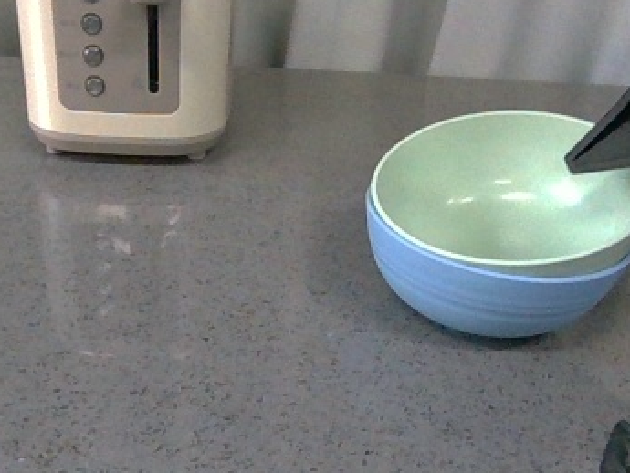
Q1. Tell me if the point at (75,364) is beyond 60 centimeters from the camera. Return a boolean.
A1. false

Q2. Does the point at (198,41) appear deeper in the image than the point at (307,130)? Return a boolean.
A2. false

Q3. What is the distance between the camera and the point at (251,274)?
A3. 42.3 centimeters

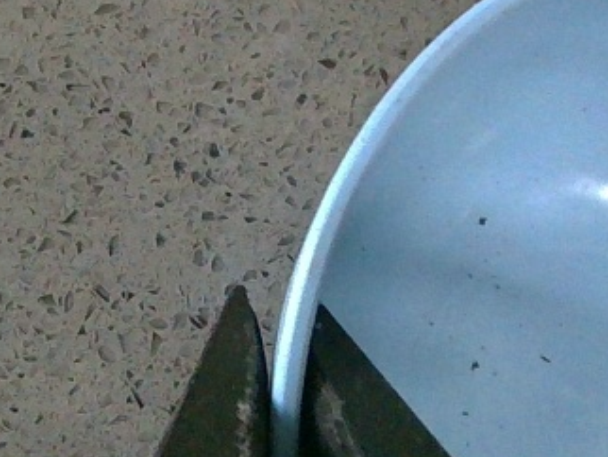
Q4. Tell me if the point at (244,236) is beyond 20 centimeters from the camera. Return a boolean.
A4. false

Q5. What is the distance between the camera and the point at (531,87)?
A5. 12.2 centimeters

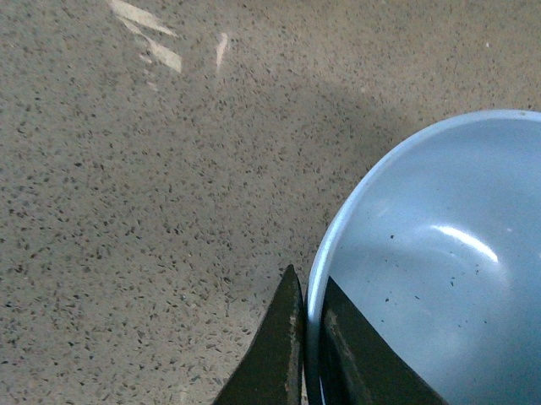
Q6. Tell me if the point at (511,239) is beyond 7 centimeters from the camera. Return a boolean.
A6. true

Q7. What is the distance between the camera and the point at (64,326)?
A7. 15.1 centimeters

